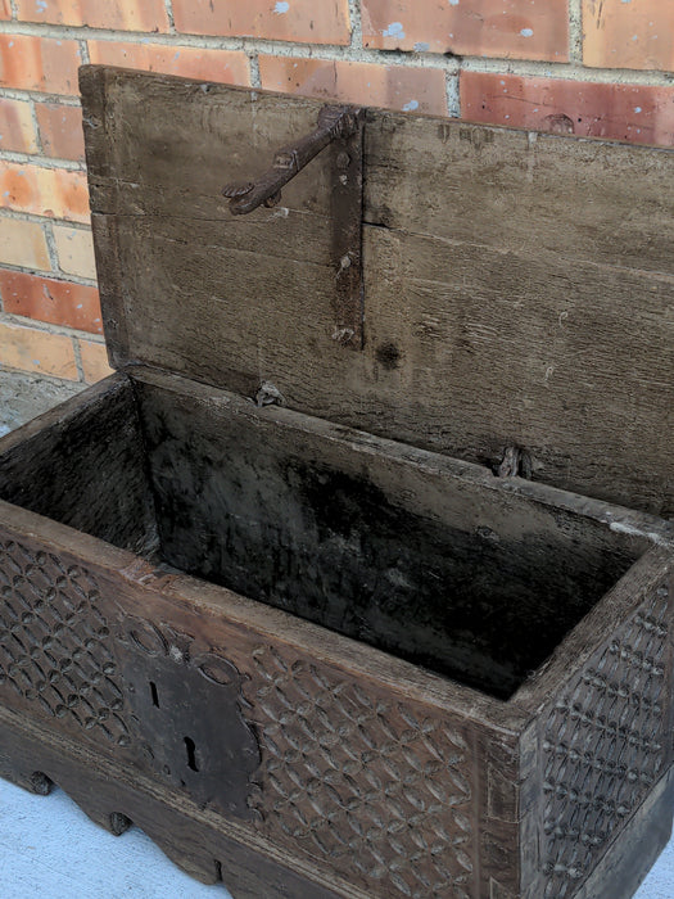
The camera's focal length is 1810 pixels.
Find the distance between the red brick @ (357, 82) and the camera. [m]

Approx. 2.00 m

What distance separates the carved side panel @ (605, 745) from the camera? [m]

Approx. 1.74 m

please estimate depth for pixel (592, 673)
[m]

Approx. 1.67 m

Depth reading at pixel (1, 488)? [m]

Approx. 1.97 m

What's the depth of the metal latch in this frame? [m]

Approx. 1.87 m

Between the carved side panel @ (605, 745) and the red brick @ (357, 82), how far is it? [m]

Approx. 0.77 m

